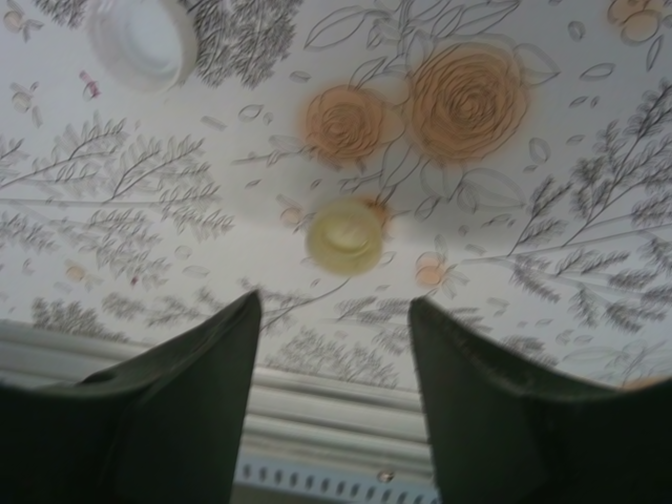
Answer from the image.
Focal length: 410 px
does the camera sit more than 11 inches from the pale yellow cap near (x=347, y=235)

no

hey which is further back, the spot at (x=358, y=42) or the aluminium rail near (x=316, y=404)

The aluminium rail near (x=316, y=404) is farther.

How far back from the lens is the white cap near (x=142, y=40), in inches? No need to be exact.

The camera is 5 inches from the white cap near (x=142, y=40).

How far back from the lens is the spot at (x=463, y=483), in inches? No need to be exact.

Its depth is about 3 inches.

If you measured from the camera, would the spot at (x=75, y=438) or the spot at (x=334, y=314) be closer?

The spot at (x=75, y=438), I think.

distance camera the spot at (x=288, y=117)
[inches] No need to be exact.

Depth: 6 inches.

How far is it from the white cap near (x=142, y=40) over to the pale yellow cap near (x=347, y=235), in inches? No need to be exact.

The distance is about 4 inches.

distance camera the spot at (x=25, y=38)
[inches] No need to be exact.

6 inches or so.

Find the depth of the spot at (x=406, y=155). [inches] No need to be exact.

Its depth is about 6 inches.

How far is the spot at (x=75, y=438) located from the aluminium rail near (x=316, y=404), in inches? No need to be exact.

Approximately 8 inches.

